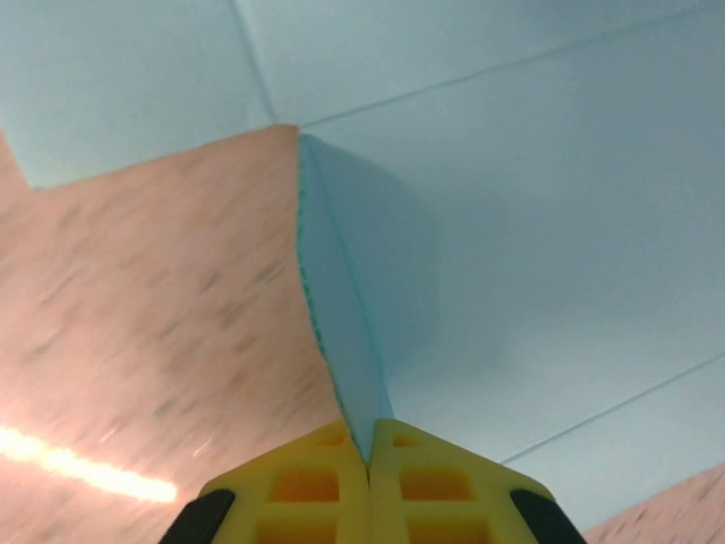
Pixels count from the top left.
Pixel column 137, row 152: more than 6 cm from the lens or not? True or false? True.
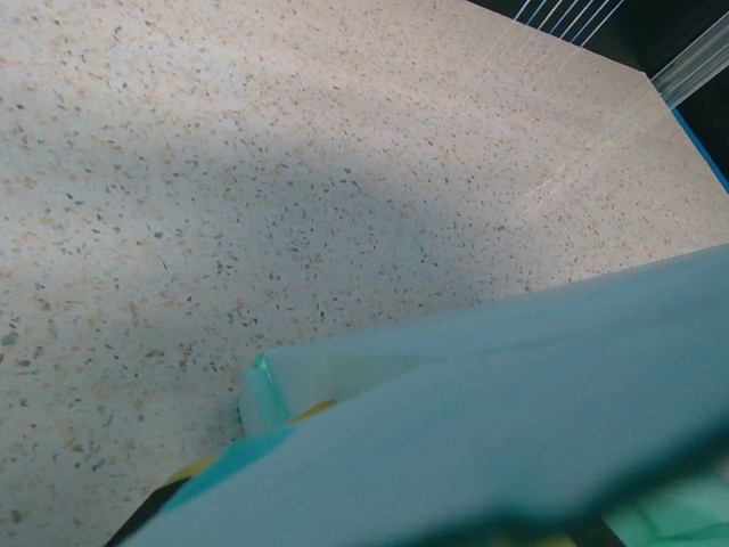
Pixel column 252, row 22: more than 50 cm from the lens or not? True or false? False.
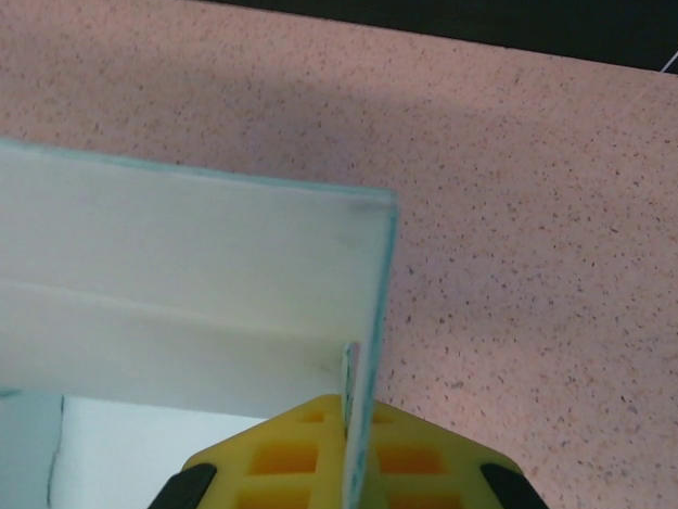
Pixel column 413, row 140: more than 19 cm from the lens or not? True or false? True.
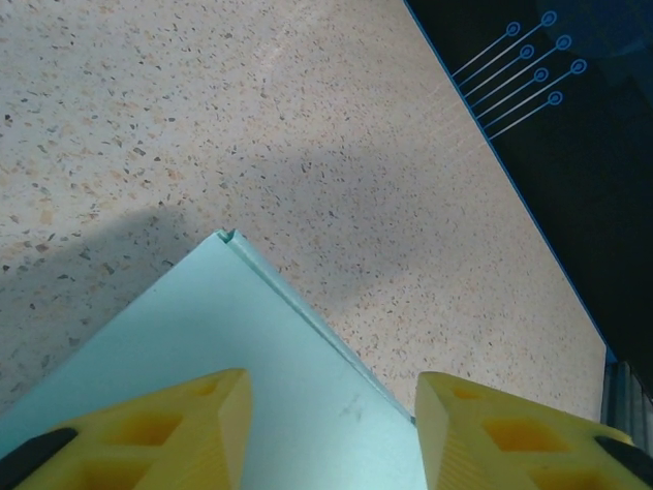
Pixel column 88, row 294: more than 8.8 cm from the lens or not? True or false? True.
